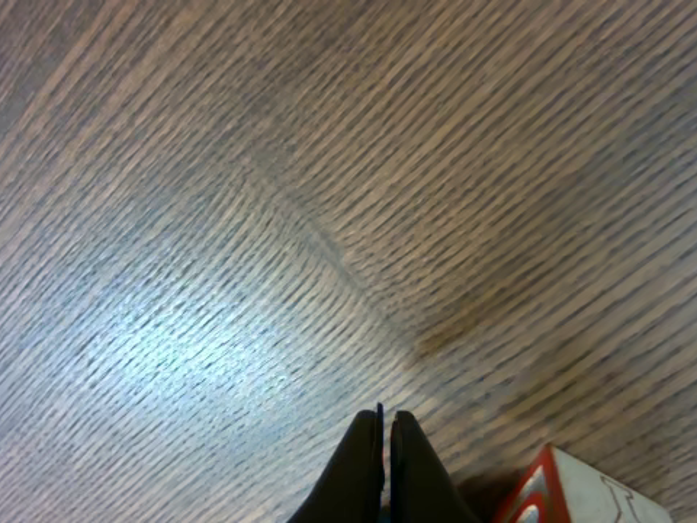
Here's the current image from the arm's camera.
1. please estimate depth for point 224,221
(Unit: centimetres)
11.1 centimeters
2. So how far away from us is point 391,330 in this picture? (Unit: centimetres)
10.8 centimeters
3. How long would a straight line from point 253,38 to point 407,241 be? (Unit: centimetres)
5.3 centimeters
